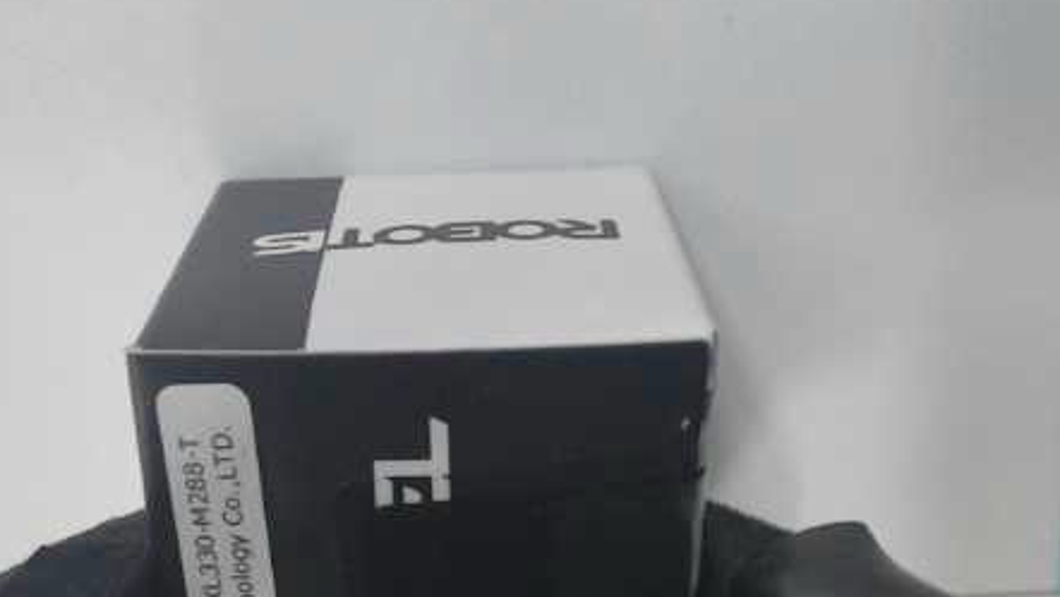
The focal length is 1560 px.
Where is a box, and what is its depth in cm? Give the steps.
Pixel: (425, 392)
Opposite edges: (156, 553), (695, 534)
Size in pixels = sqrt((695 - 156)^2 + (553 - 534)^2) = 539 px
True size: about 4.9 cm
Depth = focal length * true size / size in pixels = 1560 * 4.9 / 539 = 14.2 cm
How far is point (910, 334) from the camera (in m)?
0.176
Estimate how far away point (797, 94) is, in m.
0.165
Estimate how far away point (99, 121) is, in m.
0.169
